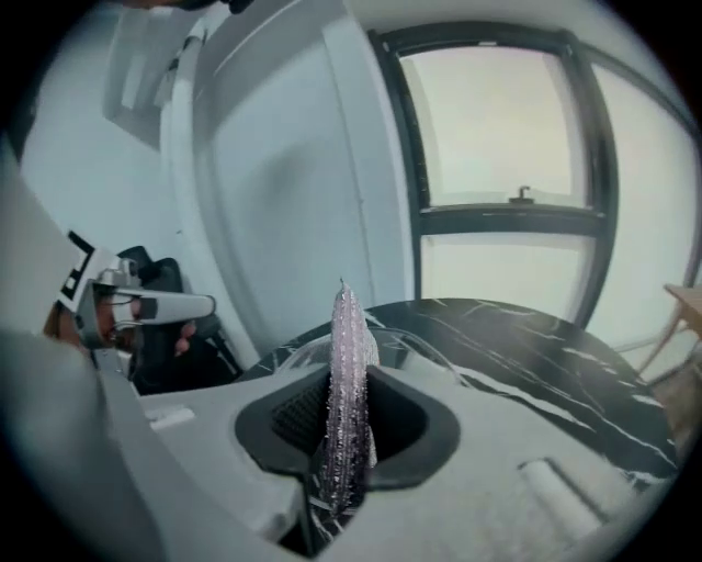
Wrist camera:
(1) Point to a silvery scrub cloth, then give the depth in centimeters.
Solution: (350,374), 8.5 centimetres
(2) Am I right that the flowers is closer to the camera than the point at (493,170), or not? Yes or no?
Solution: No flowers visible.
